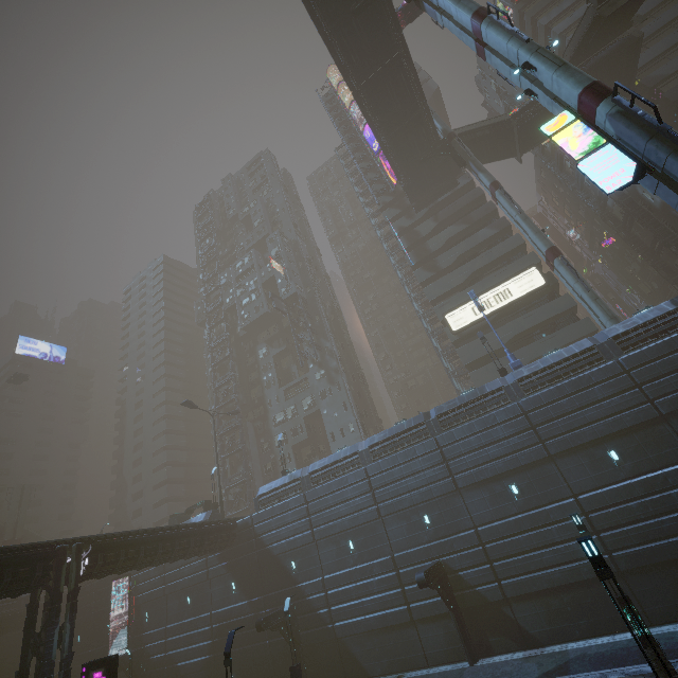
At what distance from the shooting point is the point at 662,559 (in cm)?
1673

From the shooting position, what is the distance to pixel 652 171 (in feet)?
38.4

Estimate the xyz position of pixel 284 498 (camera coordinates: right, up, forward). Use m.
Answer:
(-4.73, -13.83, 29.41)

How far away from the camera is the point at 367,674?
21797 mm

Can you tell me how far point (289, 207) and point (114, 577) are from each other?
203 feet

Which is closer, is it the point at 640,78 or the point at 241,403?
the point at 640,78

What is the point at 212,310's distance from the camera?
63.8m

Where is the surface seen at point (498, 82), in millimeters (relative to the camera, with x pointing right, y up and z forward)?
(22604, 36422, 48062)

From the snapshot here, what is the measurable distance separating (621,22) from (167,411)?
7950 cm

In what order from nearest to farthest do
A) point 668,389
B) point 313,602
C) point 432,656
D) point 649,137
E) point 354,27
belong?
point 649,137
point 668,389
point 432,656
point 313,602
point 354,27

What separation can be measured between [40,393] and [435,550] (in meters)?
92.2

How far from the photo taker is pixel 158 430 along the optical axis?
64250 mm

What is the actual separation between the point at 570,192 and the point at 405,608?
52343 mm

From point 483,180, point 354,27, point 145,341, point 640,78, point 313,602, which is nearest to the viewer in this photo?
point 313,602

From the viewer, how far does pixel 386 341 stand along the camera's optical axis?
75.4m

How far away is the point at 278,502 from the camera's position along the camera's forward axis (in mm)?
29594

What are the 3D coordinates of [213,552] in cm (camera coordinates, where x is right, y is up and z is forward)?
(-1117, -1899, 3016)

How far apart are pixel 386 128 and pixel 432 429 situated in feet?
98.5

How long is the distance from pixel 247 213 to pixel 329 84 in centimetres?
2846

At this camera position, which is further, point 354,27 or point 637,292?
point 637,292

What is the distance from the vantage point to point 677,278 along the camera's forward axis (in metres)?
33.7

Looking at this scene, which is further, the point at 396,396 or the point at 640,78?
the point at 396,396

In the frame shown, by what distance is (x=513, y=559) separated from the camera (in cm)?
1970
